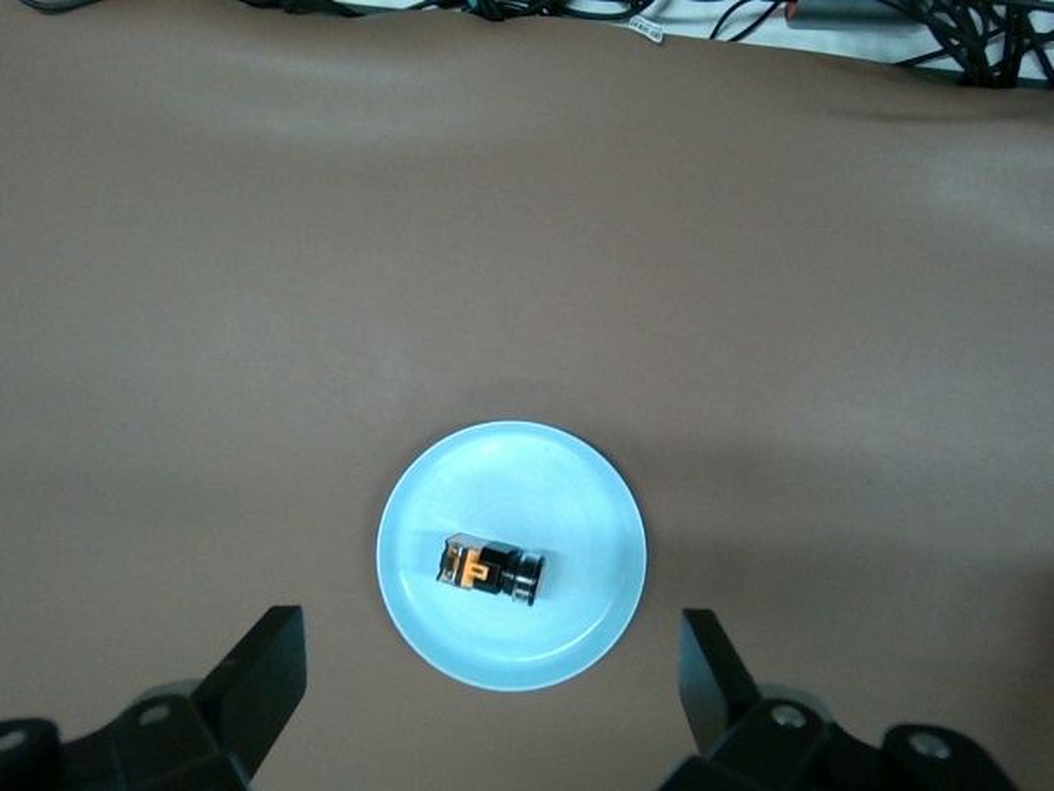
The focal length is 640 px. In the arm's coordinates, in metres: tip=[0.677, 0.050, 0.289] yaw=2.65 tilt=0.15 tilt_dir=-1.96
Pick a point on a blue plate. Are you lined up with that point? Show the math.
Blue plate: pixel (521, 485)
Where the gripper would land: (526, 514)
Error right in the image ≈ -0.003 m
Error up in the image ≈ 0.021 m
Image right, in the arm's axes = (cos(yaw), sin(yaw)) = (cos(2.65), sin(2.65)) = (-0.882, 0.472)
Image up, in the arm's axes = (-sin(yaw), cos(yaw)) = (-0.472, -0.882)
Move = error right × image right + error up × image up = -0.003 × (-0.882, 0.472) + 0.021 × (-0.472, -0.882) = (-0.007, -0.020) m
Target = tip + move = (0.677, 0.050) + (-0.007, -0.020) = (0.670, 0.030) m
Length of the move = √((-0.007)² + (-0.020)²) = 0.021 m
Lined up (within 0.02 m)? 0.021 ≥ 0.02, so no
